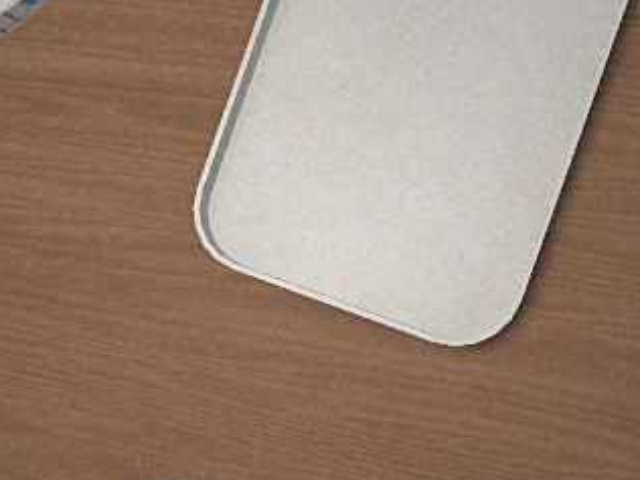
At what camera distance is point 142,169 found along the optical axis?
412 mm

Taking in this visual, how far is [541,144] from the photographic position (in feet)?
1.164

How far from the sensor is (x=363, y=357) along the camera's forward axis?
14.49 inches

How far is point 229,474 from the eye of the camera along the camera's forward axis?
379mm

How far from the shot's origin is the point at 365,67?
38.3cm

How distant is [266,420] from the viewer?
0.377 meters
